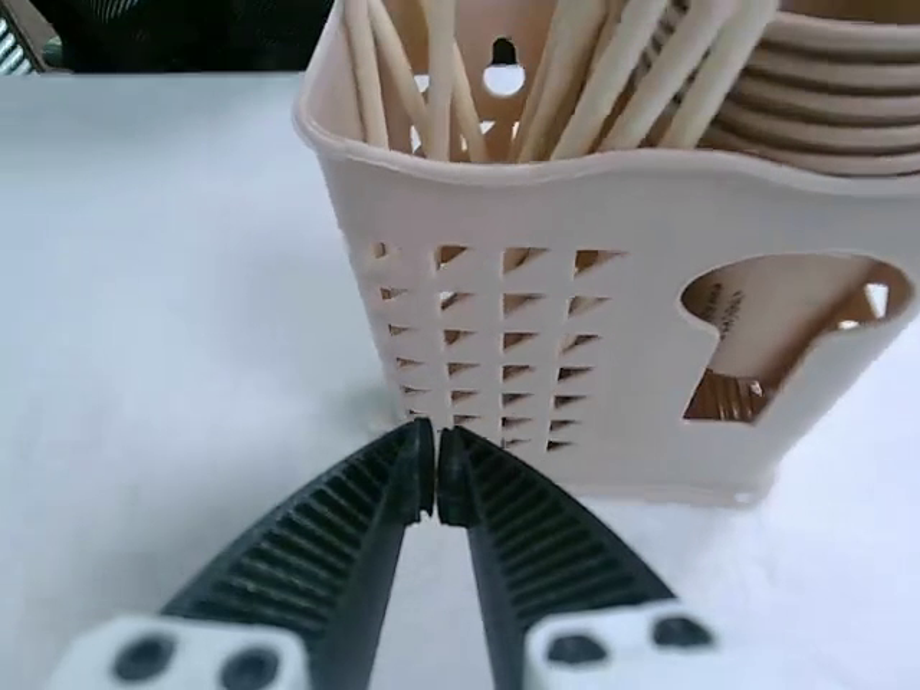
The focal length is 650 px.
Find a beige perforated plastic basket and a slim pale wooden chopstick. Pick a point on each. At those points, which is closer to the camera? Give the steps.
Beige perforated plastic basket: at (569, 355), depth ~ 17.6 cm
Slim pale wooden chopstick: at (742, 32), depth ~ 10.2 cm
Compare the depths: 10.2 < 17.6
Answer: slim pale wooden chopstick
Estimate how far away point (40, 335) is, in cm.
31.2
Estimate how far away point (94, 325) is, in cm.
31.6
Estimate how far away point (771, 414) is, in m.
0.191
